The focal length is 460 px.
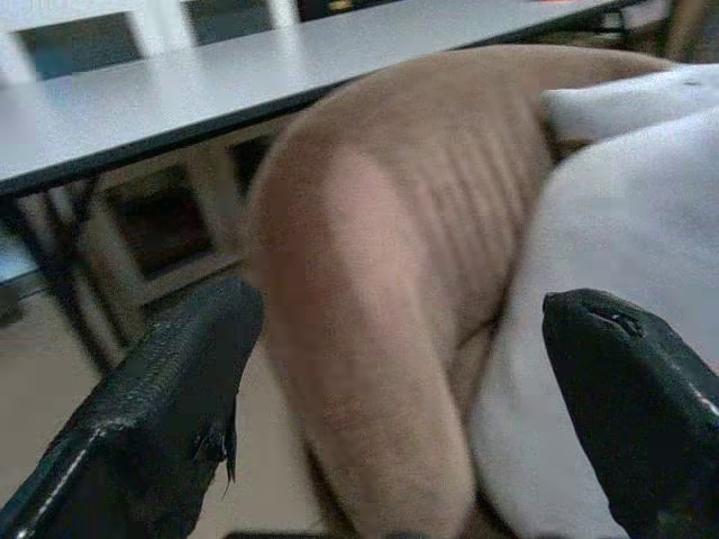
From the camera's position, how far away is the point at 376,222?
460mm

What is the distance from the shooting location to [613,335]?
3.03 inches

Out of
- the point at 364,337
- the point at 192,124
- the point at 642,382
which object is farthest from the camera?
the point at 192,124

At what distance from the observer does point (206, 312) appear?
7.7 centimetres

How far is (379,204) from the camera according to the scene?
1.564 feet

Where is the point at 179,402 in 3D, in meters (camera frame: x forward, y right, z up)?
(0.065, -0.026, -0.019)

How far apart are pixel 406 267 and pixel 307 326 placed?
0.139 metres

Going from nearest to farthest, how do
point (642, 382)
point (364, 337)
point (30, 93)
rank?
point (642, 382) → point (364, 337) → point (30, 93)

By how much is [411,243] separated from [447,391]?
0.167m

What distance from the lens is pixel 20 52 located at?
2.892 ft

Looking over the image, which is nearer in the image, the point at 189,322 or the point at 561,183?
the point at 189,322

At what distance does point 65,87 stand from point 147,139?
431mm

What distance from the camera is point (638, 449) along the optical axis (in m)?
0.071

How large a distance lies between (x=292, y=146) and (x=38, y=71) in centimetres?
75.5

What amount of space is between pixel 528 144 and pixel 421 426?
0.436 metres

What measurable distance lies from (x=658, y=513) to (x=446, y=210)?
0.510 metres

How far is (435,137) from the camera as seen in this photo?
56.6cm

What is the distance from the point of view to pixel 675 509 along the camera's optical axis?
65mm

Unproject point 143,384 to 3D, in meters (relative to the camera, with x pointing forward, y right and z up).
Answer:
(0.063, -0.031, -0.016)

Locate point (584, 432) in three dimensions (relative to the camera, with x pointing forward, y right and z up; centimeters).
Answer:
(8.8, 4.3, -3.2)

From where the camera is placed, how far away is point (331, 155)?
483mm

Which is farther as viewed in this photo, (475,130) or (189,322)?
(475,130)

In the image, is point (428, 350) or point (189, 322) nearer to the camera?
point (189, 322)
